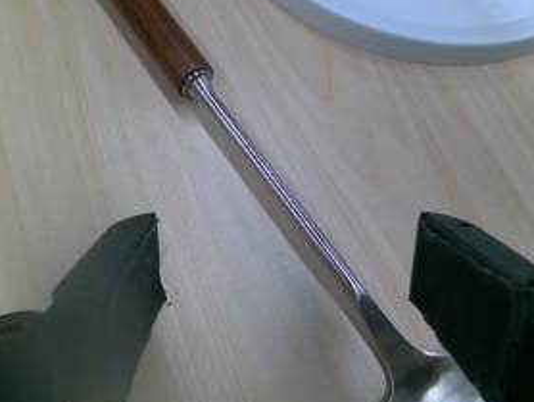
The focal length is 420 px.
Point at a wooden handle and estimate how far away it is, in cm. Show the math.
Position in the image: (173, 52)
Opposite edges: (144, 41), (172, 18)
Apparent size = sqrt((172 - 144)^2 + (41 - 18)^2) = 36 px
True size ≈ 1.6 cm
Depth = focal length * true size / apparent size = 420 * 1.6 / 36 = 18.7 cm
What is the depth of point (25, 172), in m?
0.159
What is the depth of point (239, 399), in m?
0.136
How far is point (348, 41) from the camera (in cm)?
18.8
